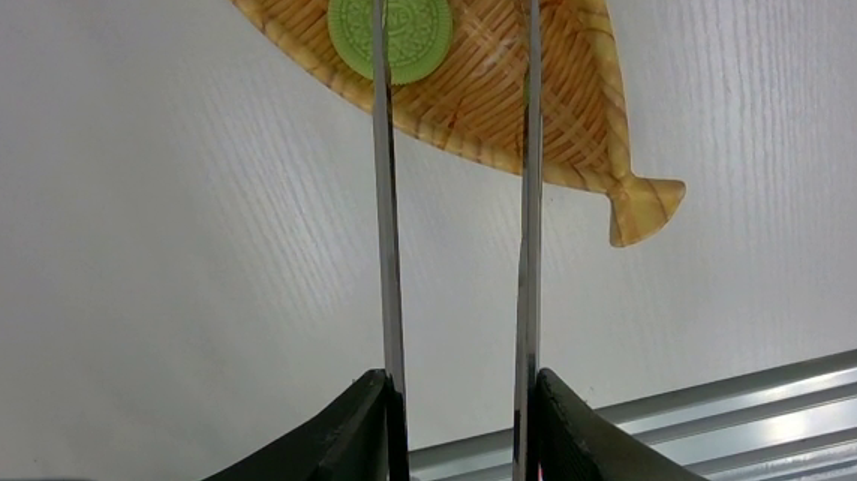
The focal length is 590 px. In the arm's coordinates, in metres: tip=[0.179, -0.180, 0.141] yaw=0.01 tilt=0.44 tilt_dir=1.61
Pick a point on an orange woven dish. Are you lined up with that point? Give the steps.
Orange woven dish: pixel (466, 108)
Spot straight below the gripper: (467, 229)
Gap right in the picture ≈ 0.002 m
Gap up in the picture ≈ 0.057 m
Picture right, in the arm's axes = (cos(yaw), sin(yaw)) = (cos(0.01), sin(0.01)) = (1.000, 0.010)
Picture up, in the arm's axes = (-sin(yaw), cos(yaw)) = (-0.010, 1.000)
Move = gap right × picture right + gap up × picture up = 0.002 × (1.000, 0.010) + 0.057 × (-0.010, 1.000) = (0.001, 0.057) m
Target = tip + move = (0.179, -0.180) + (0.001, 0.057) = (0.180, -0.123) m
Distance to move = √(0.001² + 0.057²) = 0.057 m
Lined up (within 0.02 m)? 0.057 ≥ 0.02, so no
